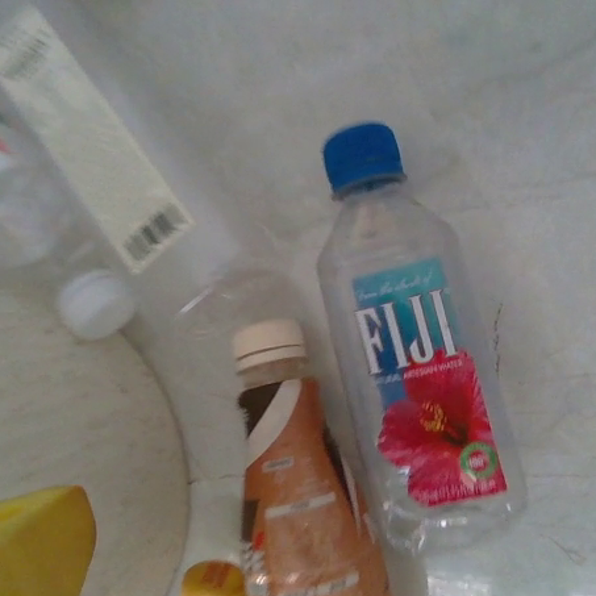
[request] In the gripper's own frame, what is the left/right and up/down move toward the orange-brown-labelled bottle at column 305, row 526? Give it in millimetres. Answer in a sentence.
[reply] The sideways and vertical offset from the gripper's axis to the orange-brown-labelled bottle at column 305, row 526 is 14 millimetres left and 88 millimetres down.
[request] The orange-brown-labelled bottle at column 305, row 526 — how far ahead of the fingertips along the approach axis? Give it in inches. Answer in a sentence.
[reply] The forward offset of the orange-brown-labelled bottle at column 305, row 526 from the gripper's fingertips along the gripper's pointing direction is 3.0 inches.
